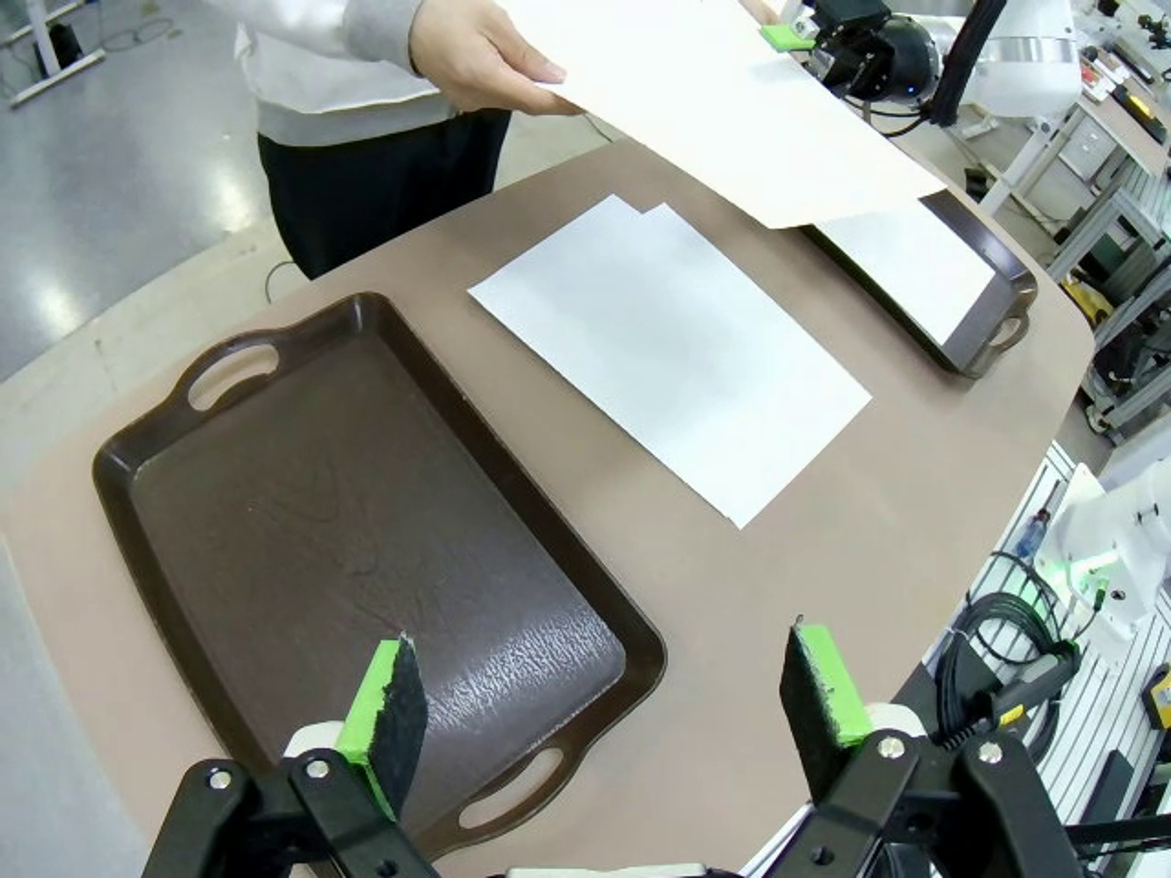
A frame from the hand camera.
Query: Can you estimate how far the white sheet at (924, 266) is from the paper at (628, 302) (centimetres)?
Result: 39.8 centimetres.
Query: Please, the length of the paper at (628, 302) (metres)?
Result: 0.322 metres.
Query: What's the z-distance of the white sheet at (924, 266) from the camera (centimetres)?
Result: 71.1 centimetres.
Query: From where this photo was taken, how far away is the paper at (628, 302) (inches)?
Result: 23.6 inches.
